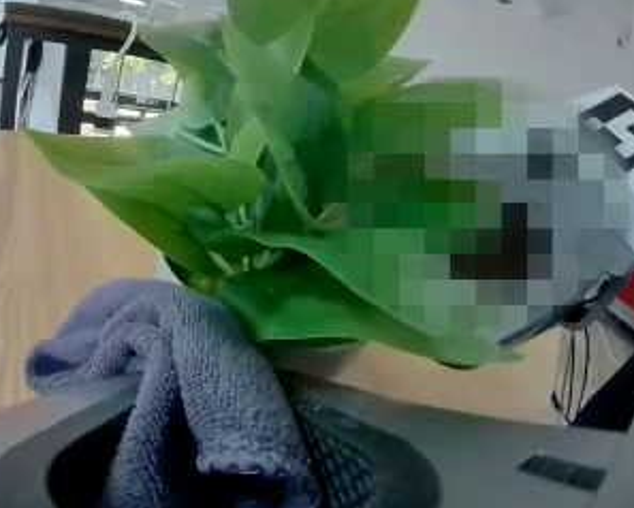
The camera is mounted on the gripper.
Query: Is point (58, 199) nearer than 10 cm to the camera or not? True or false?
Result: False.
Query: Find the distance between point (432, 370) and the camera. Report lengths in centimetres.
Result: Around 31.6 cm.
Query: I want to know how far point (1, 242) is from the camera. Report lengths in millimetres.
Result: Point (1, 242) sits about 181 mm away.
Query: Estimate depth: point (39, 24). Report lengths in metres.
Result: The depth is 0.392 m.
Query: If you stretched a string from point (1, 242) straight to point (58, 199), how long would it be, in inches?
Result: That's roughly 4.4 in.
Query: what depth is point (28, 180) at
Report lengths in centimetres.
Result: I'd say 28.0 cm.
